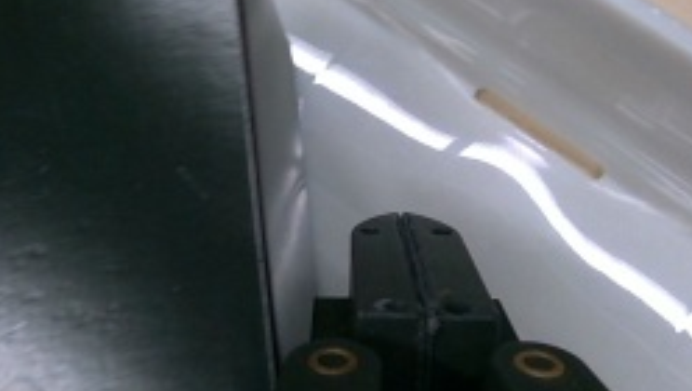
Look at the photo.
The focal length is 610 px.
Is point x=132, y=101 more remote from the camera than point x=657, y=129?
no
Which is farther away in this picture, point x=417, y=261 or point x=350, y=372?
point x=417, y=261
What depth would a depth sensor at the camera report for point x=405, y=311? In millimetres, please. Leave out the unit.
77
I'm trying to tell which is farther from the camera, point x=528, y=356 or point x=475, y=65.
point x=475, y=65
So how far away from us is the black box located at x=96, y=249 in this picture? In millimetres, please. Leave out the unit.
86
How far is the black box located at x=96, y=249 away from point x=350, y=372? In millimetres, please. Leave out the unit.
43
